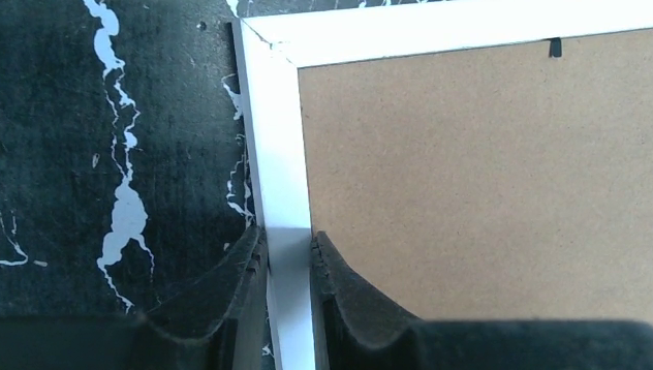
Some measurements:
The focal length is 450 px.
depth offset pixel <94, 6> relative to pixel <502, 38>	-0.040 meters
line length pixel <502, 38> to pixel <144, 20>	0.119 meters
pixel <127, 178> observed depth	0.135 meters
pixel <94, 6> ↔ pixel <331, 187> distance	0.089 meters
